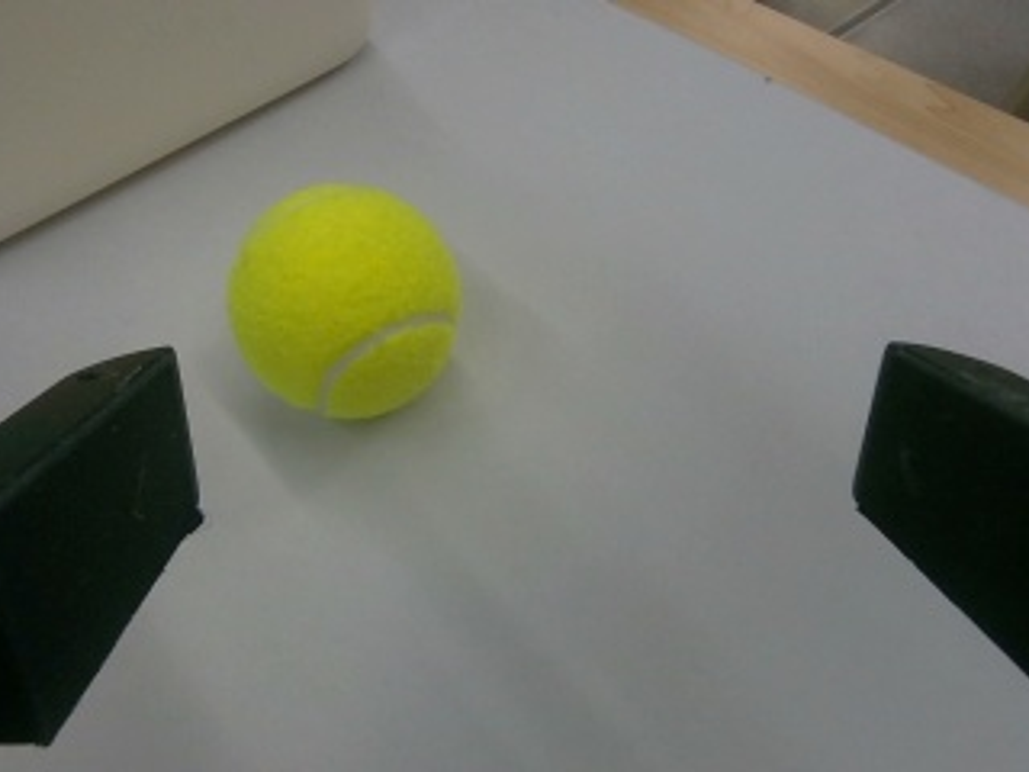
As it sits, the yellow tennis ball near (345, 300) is 0.065 meters tall.
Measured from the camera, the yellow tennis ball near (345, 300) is 0.174 meters away.
